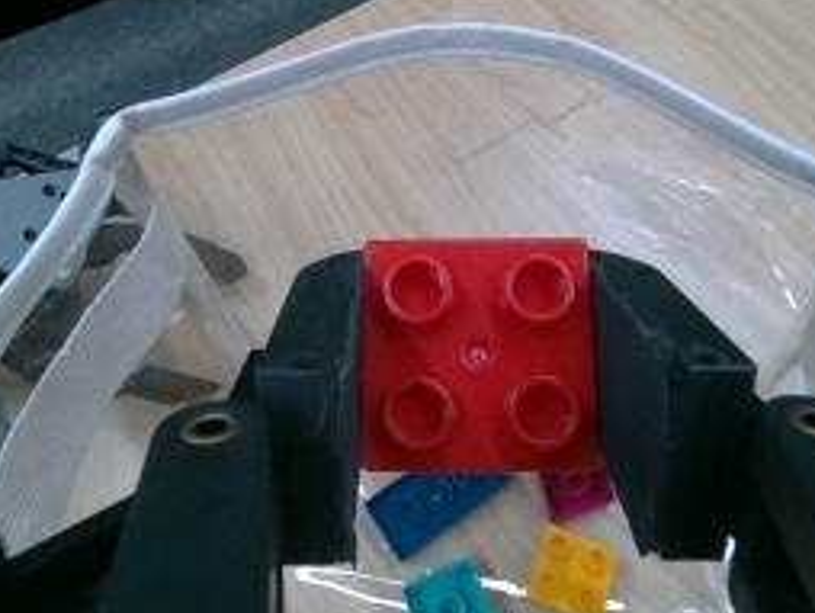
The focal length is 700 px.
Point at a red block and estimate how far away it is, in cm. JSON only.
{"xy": [476, 303], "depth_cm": 10.3}
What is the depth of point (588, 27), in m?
0.458
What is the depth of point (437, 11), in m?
0.478
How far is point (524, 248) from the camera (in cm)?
10.4
